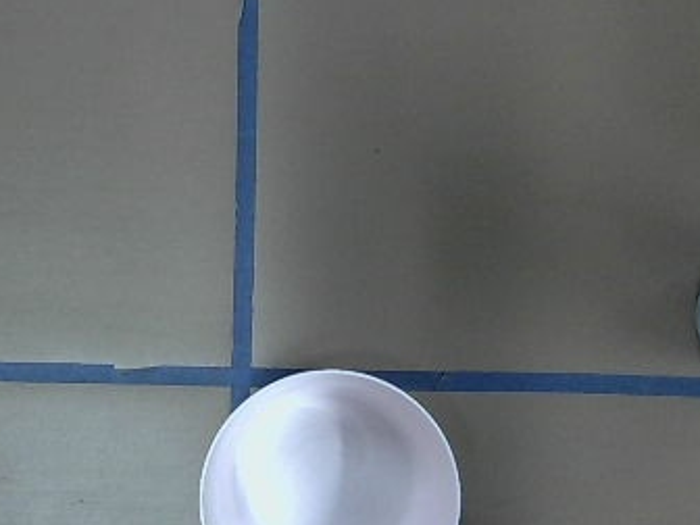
the spot at (176, 369) distance to camera ... 482 mm
the spot at (182, 73) camera distance ... 478 mm
camera depth of the spot at (46, 171) ... 476 mm
direct distance the spot at (182, 73)–the spot at (126, 76) ... 28 mm
the spot at (398, 498) depth value ... 475 mm
viewer distance to the spot at (126, 76) ... 477 mm
